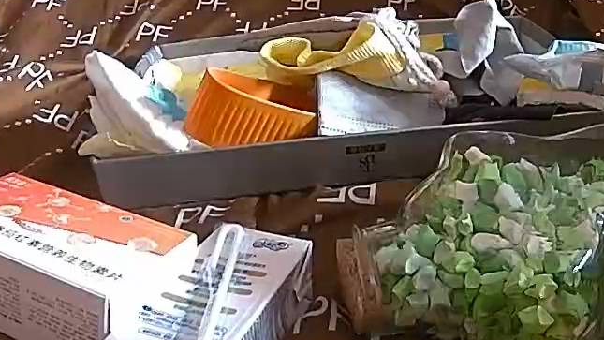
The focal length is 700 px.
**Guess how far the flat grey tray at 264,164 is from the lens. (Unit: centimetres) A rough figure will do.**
41 centimetres.

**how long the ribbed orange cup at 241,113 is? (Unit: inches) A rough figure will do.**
3 inches.

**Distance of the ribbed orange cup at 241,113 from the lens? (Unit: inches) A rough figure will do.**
15 inches.

